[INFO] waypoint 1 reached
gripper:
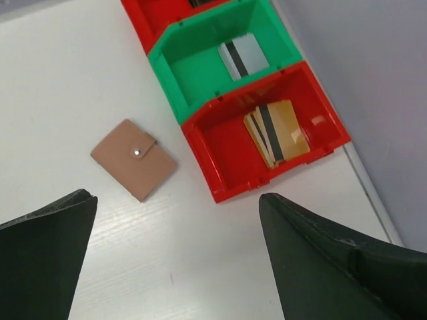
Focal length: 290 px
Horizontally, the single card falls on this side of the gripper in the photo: right
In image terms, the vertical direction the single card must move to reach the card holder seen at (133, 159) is down.
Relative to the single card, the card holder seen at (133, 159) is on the left in the image.
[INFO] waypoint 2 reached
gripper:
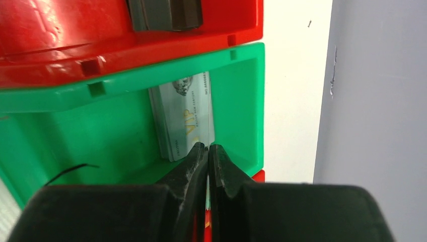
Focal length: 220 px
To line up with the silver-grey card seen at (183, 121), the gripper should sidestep left.
